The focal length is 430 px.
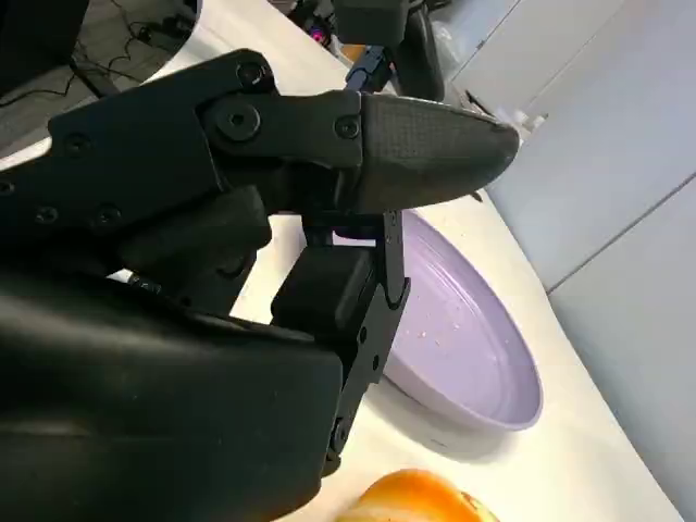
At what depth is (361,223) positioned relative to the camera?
0.372 feet

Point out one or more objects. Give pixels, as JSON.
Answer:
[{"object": "plate", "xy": [479, 360]}]
